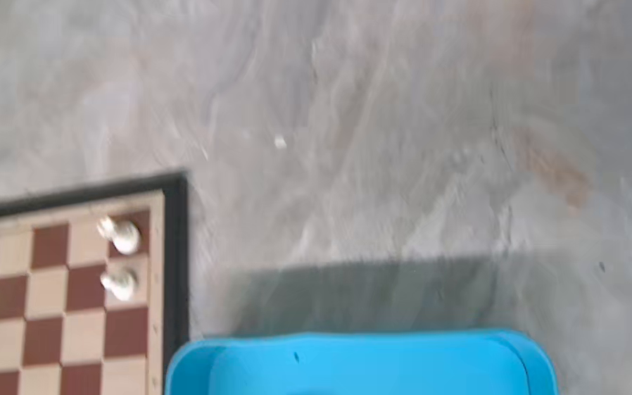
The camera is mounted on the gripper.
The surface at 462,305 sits 27.7 cm from the camera.
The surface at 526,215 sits 28.7 cm from the camera.
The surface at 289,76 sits 34.6 cm from the camera.
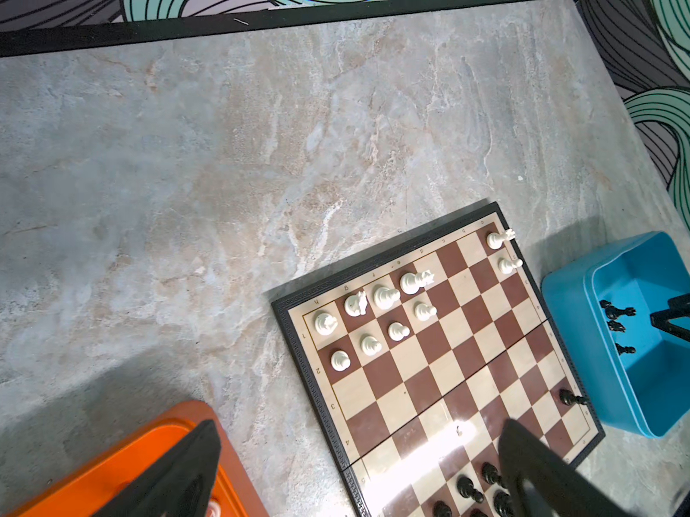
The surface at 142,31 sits 30.6 cm from the camera.
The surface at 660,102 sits 51.2 cm from the camera.
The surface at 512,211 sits 37.5 cm from the camera.
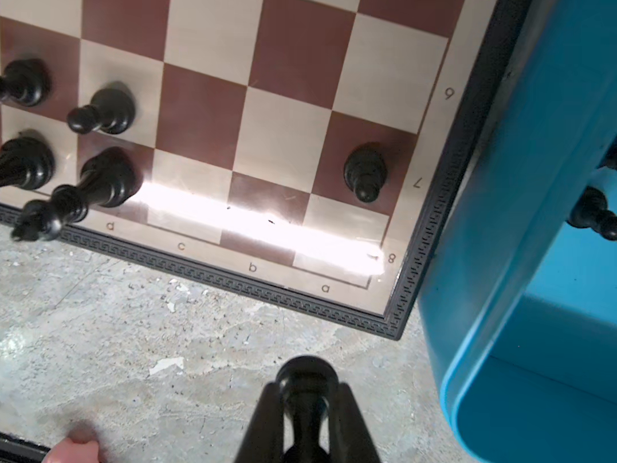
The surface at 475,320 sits 12.1 cm from the camera.
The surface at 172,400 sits 22.2 cm from the camera.
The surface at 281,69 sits 12.9 cm from the camera.
